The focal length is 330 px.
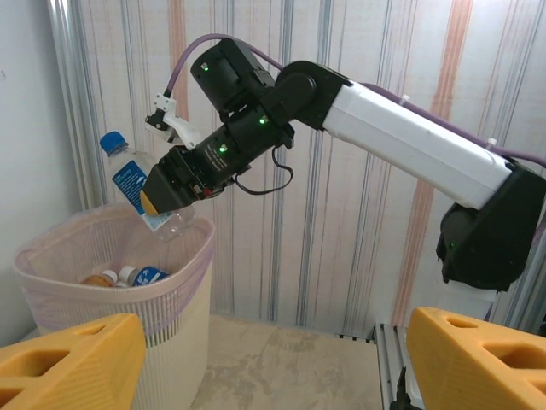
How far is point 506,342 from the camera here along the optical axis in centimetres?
7.0

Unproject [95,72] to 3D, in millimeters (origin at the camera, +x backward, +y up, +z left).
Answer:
(-733, 290, 388)

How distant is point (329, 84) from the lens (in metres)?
0.328

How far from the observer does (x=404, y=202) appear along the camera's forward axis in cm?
68.6

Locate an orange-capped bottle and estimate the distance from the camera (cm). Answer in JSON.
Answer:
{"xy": [101, 279], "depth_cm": 58.3}

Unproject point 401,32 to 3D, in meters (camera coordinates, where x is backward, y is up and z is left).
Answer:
(-0.590, 0.304, -0.236)

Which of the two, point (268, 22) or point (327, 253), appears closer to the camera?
point (268, 22)

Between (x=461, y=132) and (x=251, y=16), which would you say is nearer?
(x=461, y=132)

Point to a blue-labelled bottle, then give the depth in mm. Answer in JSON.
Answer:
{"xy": [147, 275], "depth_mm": 607}

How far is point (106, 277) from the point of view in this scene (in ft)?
1.960

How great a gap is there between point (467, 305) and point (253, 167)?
486mm

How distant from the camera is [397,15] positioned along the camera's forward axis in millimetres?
582

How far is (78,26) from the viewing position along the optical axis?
27.82 inches

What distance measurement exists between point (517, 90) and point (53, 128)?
97.0cm

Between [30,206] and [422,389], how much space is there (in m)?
0.882

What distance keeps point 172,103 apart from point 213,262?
0.511m

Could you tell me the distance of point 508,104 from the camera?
59.2cm

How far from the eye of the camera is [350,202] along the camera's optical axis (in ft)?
2.329

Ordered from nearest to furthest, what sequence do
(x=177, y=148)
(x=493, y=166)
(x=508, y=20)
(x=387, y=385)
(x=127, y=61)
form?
(x=493, y=166)
(x=177, y=148)
(x=508, y=20)
(x=387, y=385)
(x=127, y=61)
